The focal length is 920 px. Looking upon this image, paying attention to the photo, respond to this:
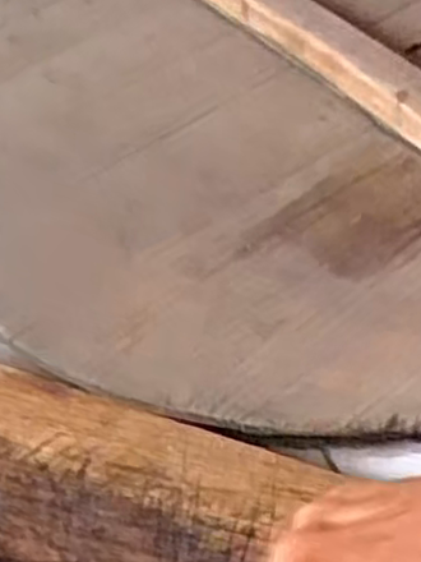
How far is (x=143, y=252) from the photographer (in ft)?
1.792

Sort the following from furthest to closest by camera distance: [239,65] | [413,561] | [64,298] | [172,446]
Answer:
[239,65] → [64,298] → [172,446] → [413,561]

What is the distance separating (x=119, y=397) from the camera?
484 mm

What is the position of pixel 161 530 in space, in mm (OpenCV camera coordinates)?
(-24, 121, 438)

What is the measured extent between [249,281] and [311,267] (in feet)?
0.123

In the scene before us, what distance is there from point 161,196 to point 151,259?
52 mm

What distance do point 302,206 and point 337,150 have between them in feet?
0.190

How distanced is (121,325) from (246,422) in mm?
90

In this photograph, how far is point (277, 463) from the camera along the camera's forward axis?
1.509 ft

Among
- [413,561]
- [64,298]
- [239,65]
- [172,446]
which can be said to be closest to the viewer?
[413,561]

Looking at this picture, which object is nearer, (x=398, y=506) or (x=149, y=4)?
(x=398, y=506)

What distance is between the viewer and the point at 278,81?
653 mm

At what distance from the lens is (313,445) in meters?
0.486

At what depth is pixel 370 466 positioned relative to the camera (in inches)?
18.92

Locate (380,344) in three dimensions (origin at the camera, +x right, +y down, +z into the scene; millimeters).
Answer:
(92, 34, 500)

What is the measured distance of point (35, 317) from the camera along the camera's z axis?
0.514 metres

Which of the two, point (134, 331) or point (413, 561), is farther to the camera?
point (134, 331)

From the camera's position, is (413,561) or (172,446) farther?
(172,446)

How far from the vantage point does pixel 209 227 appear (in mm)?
556

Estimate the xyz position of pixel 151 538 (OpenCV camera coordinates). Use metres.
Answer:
(-0.029, 0.124, 0.436)

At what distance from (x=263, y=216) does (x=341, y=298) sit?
0.075 metres

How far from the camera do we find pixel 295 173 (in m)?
0.591

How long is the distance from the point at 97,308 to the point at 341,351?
0.136 m
